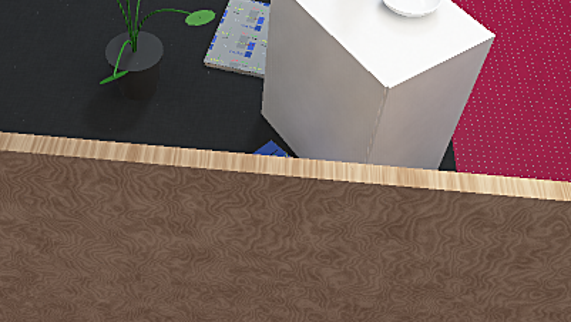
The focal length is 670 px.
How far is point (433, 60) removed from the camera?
99.5cm

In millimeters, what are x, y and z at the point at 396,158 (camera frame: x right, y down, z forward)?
(184, -5, 1156)

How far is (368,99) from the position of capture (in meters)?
1.008

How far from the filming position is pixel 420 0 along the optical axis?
1.068 metres

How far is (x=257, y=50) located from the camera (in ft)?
4.750

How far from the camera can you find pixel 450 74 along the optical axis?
3.424ft

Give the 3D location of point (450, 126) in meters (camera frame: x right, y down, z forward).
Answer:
(0.282, -0.062, 1.193)

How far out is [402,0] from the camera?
106.5 cm

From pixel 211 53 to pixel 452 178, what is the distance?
0.916 metres

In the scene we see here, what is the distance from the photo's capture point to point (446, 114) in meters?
1.145

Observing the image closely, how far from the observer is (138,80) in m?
1.290

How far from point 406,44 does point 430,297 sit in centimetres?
40.8

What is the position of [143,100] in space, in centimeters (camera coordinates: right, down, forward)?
(-29.1, -12.4, 135.3)

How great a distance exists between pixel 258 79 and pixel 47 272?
0.746 metres

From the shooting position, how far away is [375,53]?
3.267ft
